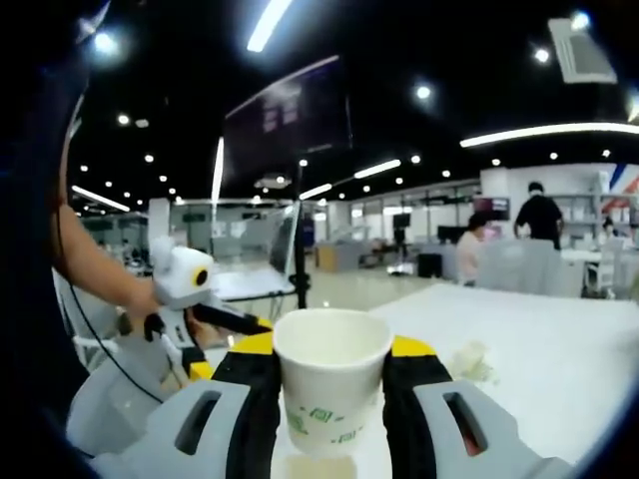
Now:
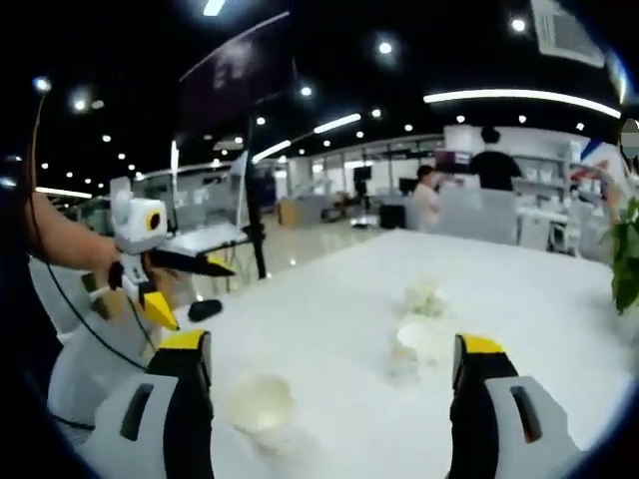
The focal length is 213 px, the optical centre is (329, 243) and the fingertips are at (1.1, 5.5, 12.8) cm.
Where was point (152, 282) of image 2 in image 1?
[196, 343]
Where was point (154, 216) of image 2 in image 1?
[201, 273]
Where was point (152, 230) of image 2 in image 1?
[198, 286]
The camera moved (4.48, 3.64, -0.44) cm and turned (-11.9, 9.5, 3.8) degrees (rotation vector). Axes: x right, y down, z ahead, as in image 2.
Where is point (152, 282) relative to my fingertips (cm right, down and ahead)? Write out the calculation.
Match in image 1: (196, 343)
Lens distortion: too large to triangulate
Estimated depth ≈ 17.1 cm
Right of the camera ≈ -19.6 cm
Down from the camera ≈ 4.4 cm
From the fingertips = (right, down, depth) - fingertips = (-19.6, 4.4, 17.1) - (1.1, 5.5, 12.8) = (-20.7, -1.1, 4.3) cm
Between the fingers? no
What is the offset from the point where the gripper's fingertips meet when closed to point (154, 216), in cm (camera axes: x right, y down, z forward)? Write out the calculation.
Match in image 1: (201, 273)
Lens distortion: too large to triangulate
Estimated depth ≈ 20.5 cm
Right of the camera ≈ -22.8 cm
Down from the camera ≈ -3.5 cm
From the fingertips = (right, down, depth) - fingertips = (-22.8, -3.5, 20.5) - (1.1, 5.5, 12.8) = (-23.9, -9.0, 7.7) cm
Between the fingers? no
